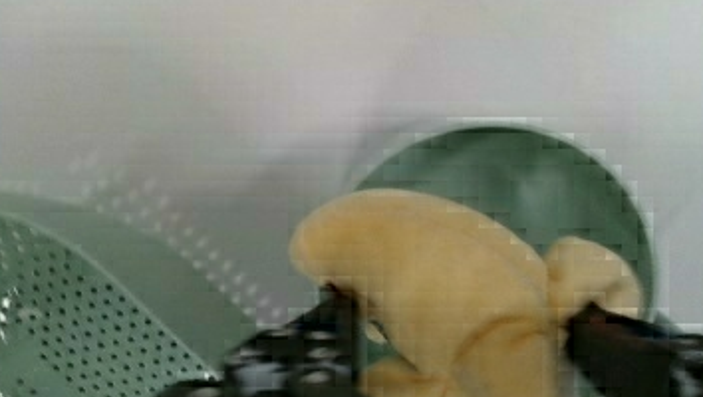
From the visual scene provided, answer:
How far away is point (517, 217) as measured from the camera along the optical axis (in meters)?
0.266

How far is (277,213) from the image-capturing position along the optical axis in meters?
0.273

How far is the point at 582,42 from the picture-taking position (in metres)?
0.291

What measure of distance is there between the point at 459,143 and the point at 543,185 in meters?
0.040

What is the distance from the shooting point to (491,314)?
0.156 meters

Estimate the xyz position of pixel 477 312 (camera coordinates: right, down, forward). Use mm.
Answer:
(32, 29, 156)

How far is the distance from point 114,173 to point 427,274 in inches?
6.82

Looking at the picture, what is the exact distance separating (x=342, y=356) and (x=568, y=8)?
23.7 cm

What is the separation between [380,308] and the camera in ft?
0.522

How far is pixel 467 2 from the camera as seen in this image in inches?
11.50

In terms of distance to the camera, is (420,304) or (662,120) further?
(662,120)

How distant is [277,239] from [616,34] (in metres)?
0.185

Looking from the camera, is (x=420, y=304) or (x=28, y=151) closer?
(x=420, y=304)

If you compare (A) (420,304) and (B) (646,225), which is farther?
(B) (646,225)

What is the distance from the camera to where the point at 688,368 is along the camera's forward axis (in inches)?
4.76

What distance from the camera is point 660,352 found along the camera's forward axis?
126 mm

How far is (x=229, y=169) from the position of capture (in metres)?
0.276

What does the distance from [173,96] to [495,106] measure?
0.148m

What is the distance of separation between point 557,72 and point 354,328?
0.656 ft

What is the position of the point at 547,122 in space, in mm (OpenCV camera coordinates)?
(90, -35, 284)

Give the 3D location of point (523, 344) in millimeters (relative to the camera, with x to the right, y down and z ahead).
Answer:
(43, 36, 154)
